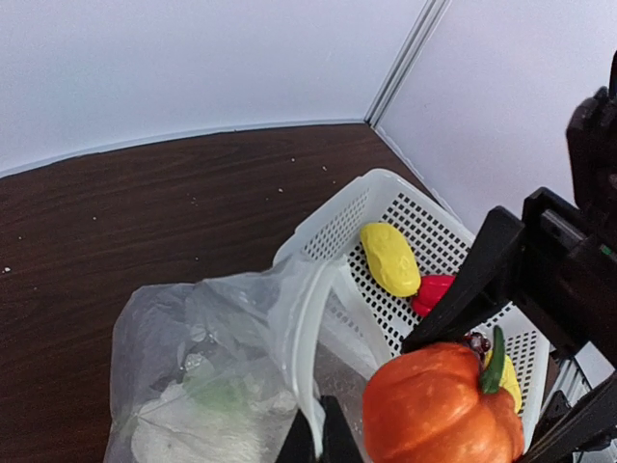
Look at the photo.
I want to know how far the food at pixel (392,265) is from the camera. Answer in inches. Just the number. 16.1
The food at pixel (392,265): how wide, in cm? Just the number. 6.3
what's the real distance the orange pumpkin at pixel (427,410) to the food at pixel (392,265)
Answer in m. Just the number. 0.321
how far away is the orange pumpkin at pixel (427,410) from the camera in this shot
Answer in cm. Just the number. 9.4
